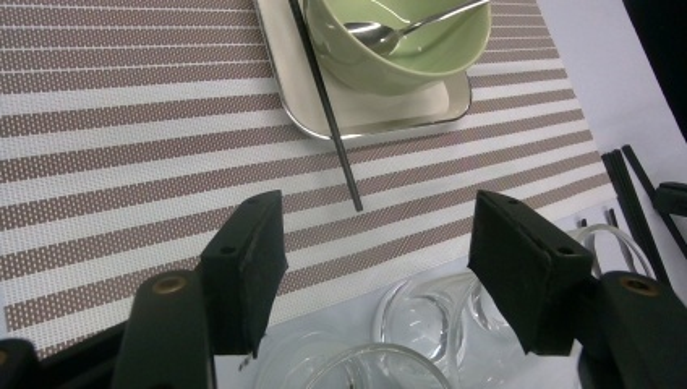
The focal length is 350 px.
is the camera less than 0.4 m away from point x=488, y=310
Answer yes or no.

Yes.

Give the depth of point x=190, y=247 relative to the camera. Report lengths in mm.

188 mm.

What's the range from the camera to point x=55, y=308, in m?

0.161 m.

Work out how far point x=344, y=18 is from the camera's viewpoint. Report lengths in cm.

25.0 cm.

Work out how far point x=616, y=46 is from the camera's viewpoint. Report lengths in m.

0.412 m.

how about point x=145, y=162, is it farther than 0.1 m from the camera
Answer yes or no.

Yes.

